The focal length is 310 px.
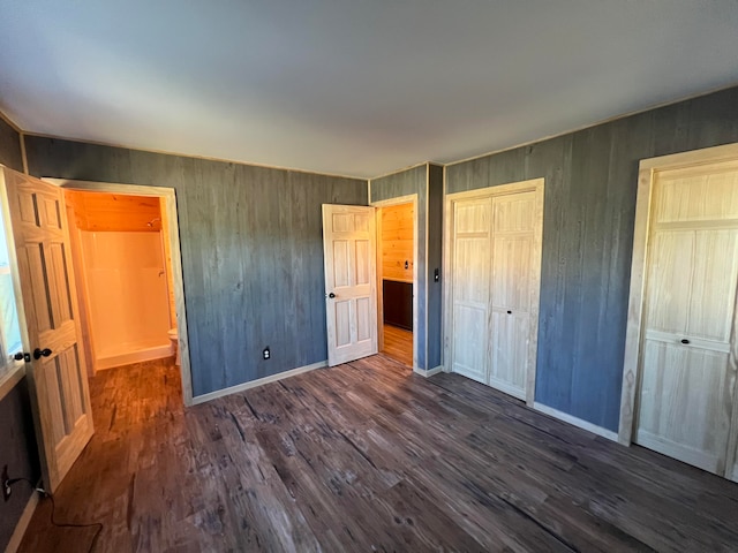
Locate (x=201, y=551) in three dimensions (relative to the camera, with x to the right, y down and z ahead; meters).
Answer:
(-0.88, 1.44, 1.60)

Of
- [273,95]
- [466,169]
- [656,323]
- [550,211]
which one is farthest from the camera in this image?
[466,169]

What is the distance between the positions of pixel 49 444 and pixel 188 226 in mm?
1881

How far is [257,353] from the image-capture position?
3467mm

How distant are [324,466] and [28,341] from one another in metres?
2.05

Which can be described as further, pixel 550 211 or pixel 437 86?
pixel 550 211

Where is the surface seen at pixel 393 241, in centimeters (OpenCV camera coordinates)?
(46, -66, 574)

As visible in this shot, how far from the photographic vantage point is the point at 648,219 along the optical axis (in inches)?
84.8

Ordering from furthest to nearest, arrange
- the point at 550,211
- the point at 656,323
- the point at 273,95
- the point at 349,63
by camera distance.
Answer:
1. the point at 550,211
2. the point at 656,323
3. the point at 273,95
4. the point at 349,63

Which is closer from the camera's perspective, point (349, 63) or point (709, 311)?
point (349, 63)

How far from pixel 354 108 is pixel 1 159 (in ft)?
7.60

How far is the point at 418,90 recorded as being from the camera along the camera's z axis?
5.85 feet

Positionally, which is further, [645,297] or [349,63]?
[645,297]

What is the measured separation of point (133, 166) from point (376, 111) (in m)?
2.24

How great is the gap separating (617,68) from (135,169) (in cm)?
354

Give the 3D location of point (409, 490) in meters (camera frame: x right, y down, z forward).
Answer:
(0.27, 1.39, 1.98)

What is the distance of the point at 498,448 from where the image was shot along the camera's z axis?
237 centimetres

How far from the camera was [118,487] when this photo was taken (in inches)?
80.0

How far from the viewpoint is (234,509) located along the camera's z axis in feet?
6.10

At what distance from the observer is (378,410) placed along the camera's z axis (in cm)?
292

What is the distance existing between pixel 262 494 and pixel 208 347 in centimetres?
167

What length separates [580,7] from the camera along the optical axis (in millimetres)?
1166

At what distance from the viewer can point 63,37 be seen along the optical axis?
4.20 feet
